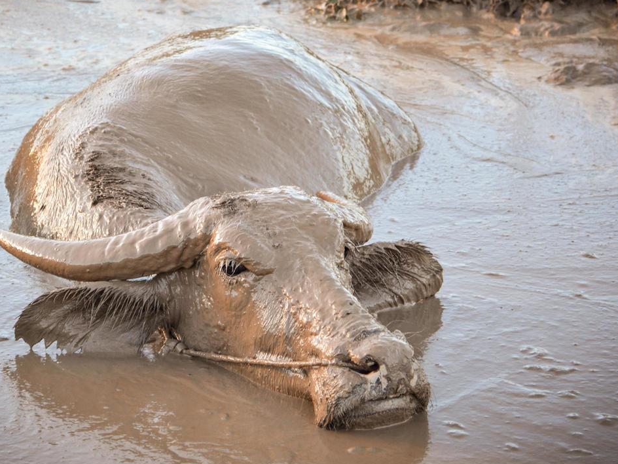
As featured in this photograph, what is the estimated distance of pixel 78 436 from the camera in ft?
11.3

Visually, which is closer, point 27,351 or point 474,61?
point 27,351

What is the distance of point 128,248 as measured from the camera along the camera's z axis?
364cm

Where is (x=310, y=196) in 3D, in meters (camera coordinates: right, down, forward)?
(0.01, -0.14, 3.83)

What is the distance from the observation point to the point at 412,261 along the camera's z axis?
168 inches

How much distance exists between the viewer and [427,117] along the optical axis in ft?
24.0

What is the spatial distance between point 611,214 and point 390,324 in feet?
6.13

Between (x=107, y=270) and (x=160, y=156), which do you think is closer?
(x=107, y=270)

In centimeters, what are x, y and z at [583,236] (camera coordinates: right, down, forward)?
(143, 2, 520)

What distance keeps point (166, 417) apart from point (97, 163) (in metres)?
1.45

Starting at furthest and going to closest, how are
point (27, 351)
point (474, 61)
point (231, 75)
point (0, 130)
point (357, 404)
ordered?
point (474, 61)
point (0, 130)
point (231, 75)
point (27, 351)
point (357, 404)

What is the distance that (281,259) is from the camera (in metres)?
3.54

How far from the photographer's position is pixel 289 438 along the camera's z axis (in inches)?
134

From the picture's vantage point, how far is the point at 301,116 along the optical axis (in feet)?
18.1

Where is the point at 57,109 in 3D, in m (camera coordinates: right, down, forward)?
(-1.44, -0.70, 5.53)

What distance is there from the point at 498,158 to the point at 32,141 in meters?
2.96

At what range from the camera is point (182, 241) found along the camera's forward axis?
3.62 meters

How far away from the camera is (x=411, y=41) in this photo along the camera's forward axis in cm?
908

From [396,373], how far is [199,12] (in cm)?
731

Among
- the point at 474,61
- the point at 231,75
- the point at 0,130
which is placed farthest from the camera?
the point at 474,61

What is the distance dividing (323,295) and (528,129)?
391 cm

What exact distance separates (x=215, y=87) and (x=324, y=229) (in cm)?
193

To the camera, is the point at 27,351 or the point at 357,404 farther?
the point at 27,351
